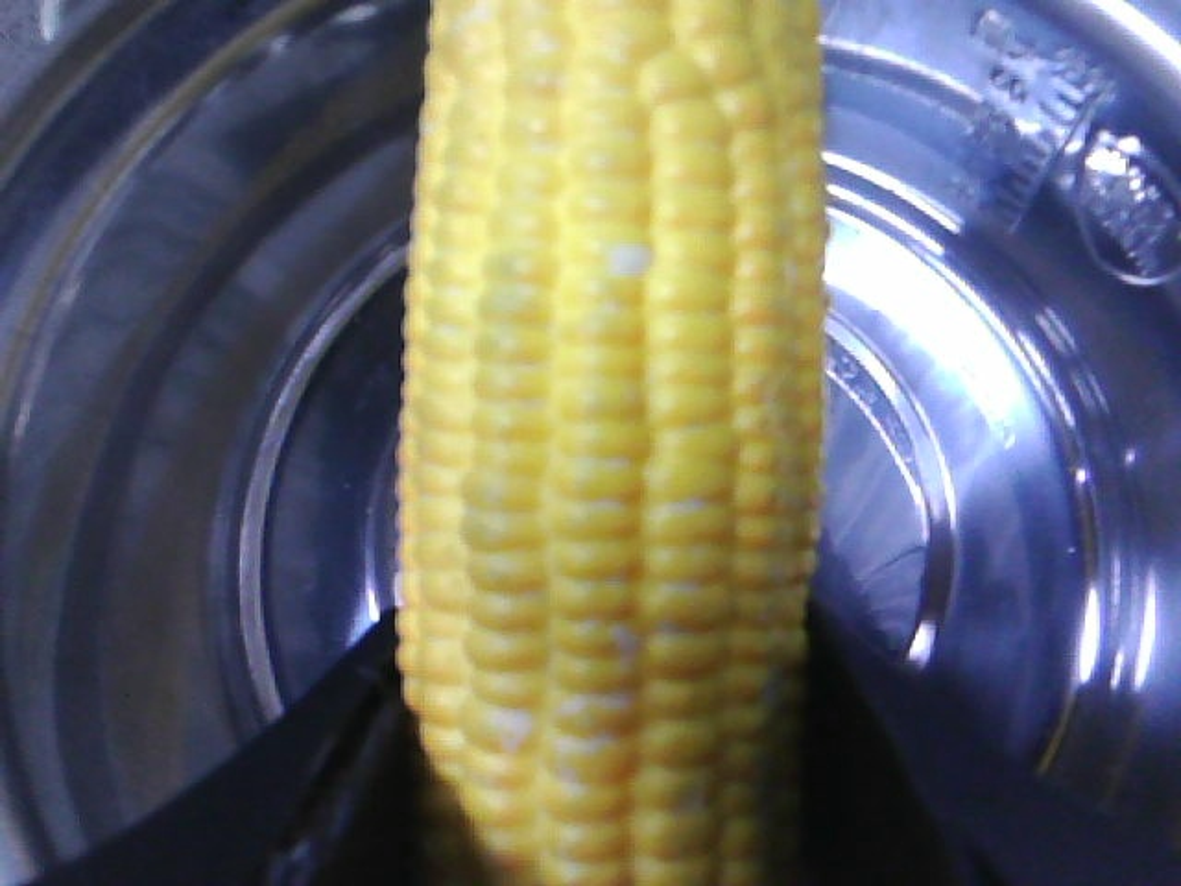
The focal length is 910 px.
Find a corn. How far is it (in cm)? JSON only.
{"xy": [609, 456], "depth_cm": 7.7}
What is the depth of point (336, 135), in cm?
18.6
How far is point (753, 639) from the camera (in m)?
0.08
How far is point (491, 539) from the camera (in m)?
0.08
